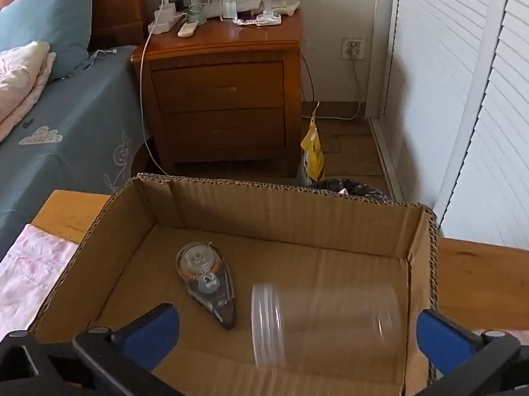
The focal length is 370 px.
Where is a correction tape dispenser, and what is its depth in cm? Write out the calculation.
Position in the image: (208, 281)
Endpoints: (191, 295), (229, 274)
Apparent size = sqrt((229 - 191)^2 + (295 - 274)^2) = 43 px
Physical size ≈ 3.5 cm
Depth = focal length * physical size / apparent size = 370 * 3.5 / 43 = 30.1 cm
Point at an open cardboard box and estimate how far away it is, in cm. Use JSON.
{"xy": [272, 202], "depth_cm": 28.8}
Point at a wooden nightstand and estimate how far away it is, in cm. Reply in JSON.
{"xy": [223, 93], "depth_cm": 99.2}
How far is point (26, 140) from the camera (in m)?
0.656
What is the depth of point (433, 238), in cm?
24.3
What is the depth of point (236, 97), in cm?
100.4
